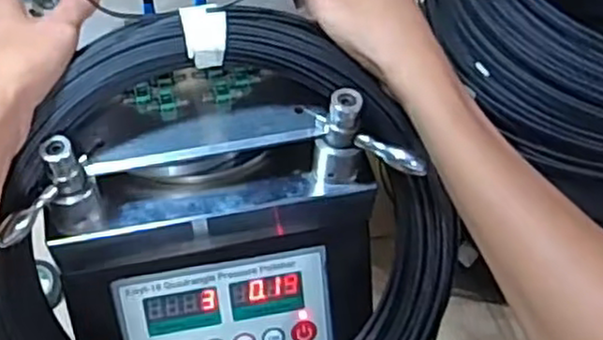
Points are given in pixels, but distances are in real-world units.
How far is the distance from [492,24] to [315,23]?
0.15 metres

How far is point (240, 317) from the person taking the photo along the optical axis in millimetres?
515

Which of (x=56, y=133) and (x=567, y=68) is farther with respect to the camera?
(x=567, y=68)

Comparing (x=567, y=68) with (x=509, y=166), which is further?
(x=567, y=68)

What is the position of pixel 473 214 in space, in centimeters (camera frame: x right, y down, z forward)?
(9.1, 2.4, 39.4)

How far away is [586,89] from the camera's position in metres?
0.50

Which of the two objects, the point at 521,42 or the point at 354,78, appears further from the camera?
the point at 521,42

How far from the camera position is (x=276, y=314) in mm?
522

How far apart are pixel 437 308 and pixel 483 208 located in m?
0.13

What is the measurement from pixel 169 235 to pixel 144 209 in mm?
162

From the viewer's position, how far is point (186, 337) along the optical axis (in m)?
0.51

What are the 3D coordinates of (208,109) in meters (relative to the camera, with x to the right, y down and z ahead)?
(-0.062, -0.040, 0.473)

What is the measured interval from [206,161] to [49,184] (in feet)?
0.39

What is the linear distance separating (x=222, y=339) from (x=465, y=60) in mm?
272

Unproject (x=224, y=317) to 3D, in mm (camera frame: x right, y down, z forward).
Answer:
(-56, 107, 509)

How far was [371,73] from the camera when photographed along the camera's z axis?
17.31 inches

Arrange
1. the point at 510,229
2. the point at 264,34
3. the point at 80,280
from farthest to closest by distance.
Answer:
the point at 80,280, the point at 264,34, the point at 510,229

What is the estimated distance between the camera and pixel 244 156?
0.49 m

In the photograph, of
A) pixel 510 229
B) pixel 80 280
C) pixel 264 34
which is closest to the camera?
pixel 510 229

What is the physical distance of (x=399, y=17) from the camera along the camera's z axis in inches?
16.89

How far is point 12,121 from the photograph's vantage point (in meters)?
0.38

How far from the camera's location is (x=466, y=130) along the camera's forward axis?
398 mm

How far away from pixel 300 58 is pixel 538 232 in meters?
0.17
